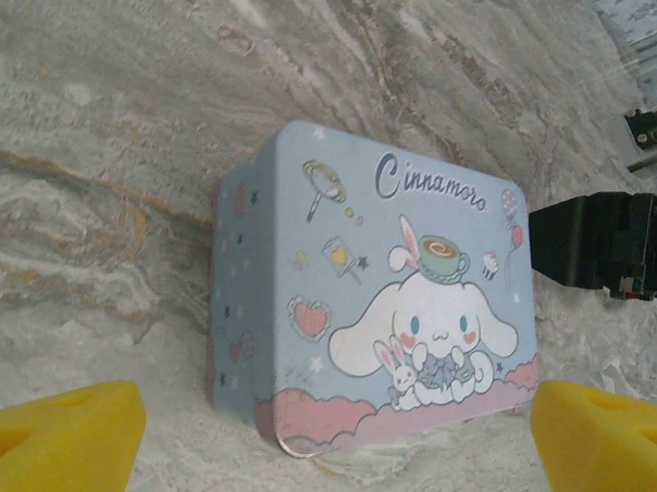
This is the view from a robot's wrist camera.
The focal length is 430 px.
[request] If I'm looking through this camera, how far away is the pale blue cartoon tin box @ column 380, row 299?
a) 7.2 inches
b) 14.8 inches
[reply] a) 7.2 inches
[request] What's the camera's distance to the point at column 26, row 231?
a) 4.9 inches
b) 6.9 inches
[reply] b) 6.9 inches
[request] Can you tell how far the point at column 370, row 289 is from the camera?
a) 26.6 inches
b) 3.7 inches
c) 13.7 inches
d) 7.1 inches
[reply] d) 7.1 inches
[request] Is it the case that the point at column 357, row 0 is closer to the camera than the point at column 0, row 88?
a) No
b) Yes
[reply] a) No
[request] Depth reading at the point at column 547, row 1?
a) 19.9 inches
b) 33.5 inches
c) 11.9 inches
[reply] a) 19.9 inches
